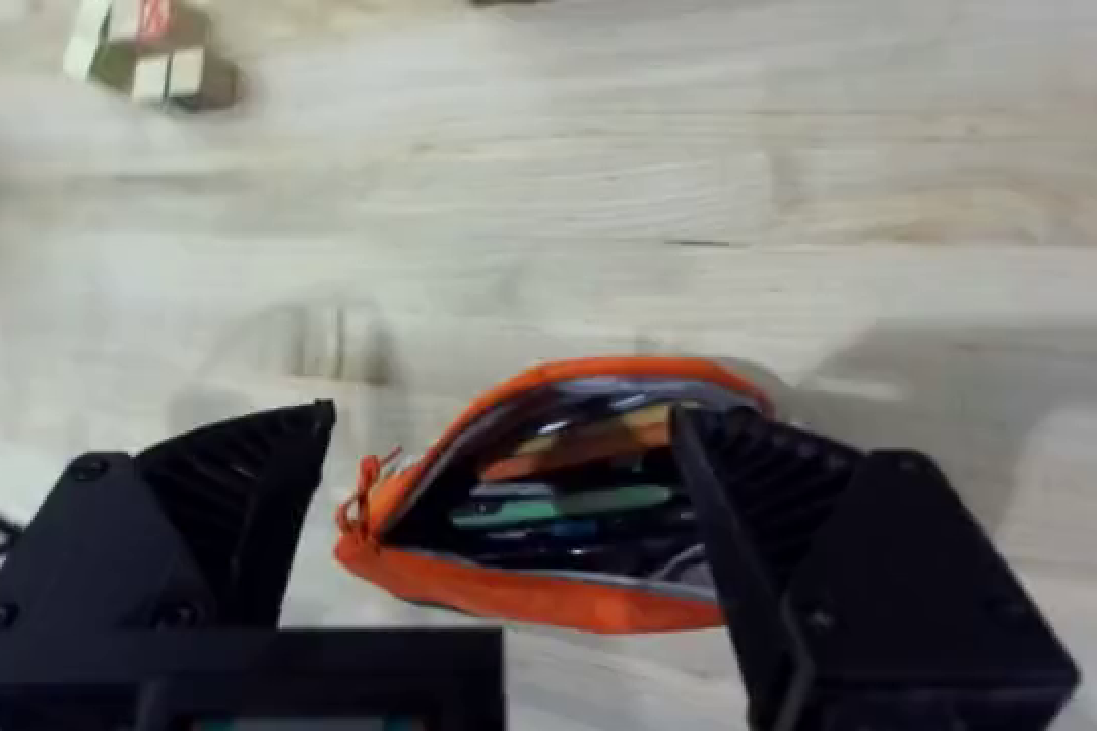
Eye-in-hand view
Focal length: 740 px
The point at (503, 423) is 6.6 cm above the table.
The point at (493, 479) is 4.3 cm above the table.
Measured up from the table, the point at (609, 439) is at 3.6 cm.
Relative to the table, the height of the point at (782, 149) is 0.0 cm.
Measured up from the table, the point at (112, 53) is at 2.0 cm.
